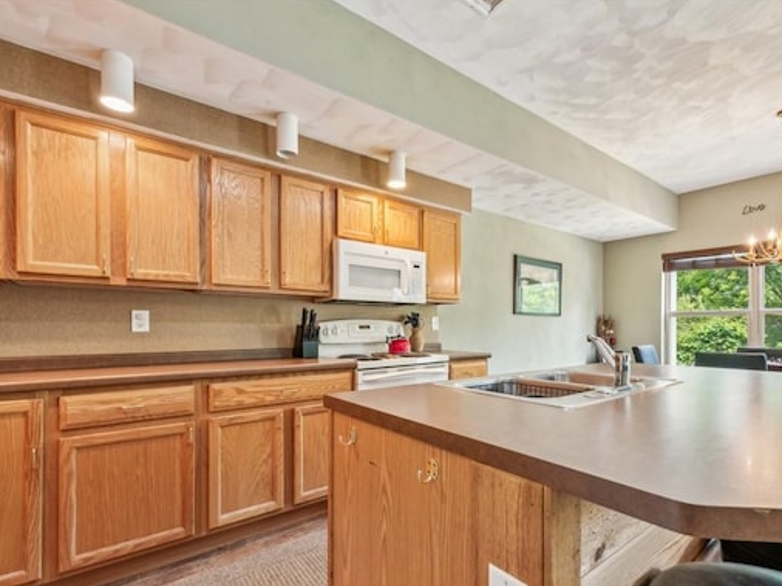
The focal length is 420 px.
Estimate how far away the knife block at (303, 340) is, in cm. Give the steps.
Edge pixels: (308, 326), (308, 358)
True size ~ 22.6 cm
Size in the image = 358 - 326 = 32 px
Distance from the camera = focal length * true size / size in the image = 420 * 22.6 / 32 = 296.6 cm
